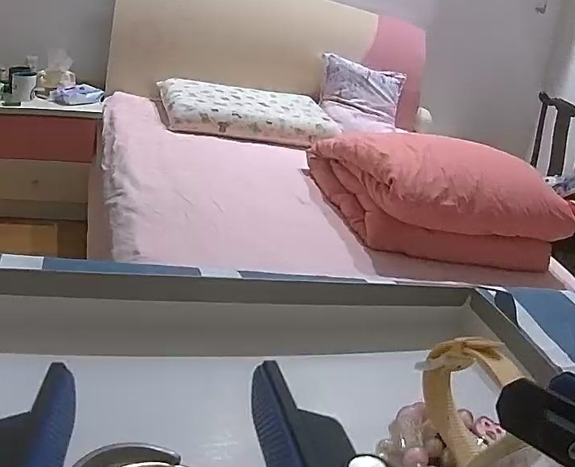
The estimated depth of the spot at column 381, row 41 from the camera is 2.24 m.
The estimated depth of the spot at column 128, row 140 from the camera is 1.49 m.
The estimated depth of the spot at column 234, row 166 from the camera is 1.50 m.
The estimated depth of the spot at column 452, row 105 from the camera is 2.62 m.
